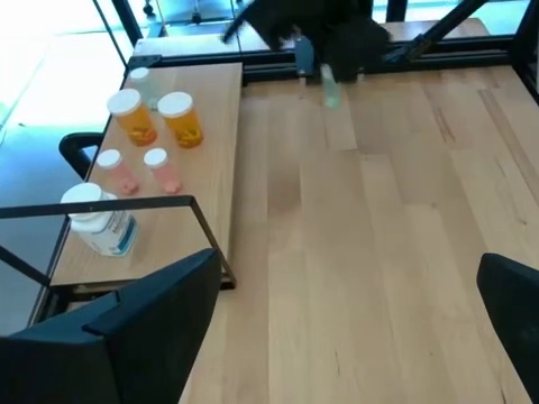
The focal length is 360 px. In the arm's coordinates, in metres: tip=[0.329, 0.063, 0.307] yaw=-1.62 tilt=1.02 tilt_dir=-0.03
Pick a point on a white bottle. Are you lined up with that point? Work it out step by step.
White bottle: pixel (106, 229)
Spot straight below the gripper: below the picture
Error right in the picture ≈ -0.241 m
Error up in the picture ≈ 0.163 m
Picture right, in the arm's axes = (cos(yaw), sin(yaw)) = (cos(-1.62), sin(-1.62)) = (-0.049, -0.999)
Picture up, in the arm's axes = (-sin(yaw), cos(yaw)) = (0.999, -0.049)
Move = error right × picture right + error up × picture up = -0.241 × (-0.049, -0.999) + 0.163 × (0.999, -0.049) = (0.175, 0.233) m
New position = tip + move = (0.329, 0.063) + (0.175, 0.233) = (0.504, 0.296) m
Length of the move = √(0.175² + 0.233²) = 0.291 m
Lined up (within 0.02 m)? 0.291 ≥ 0.02, so no
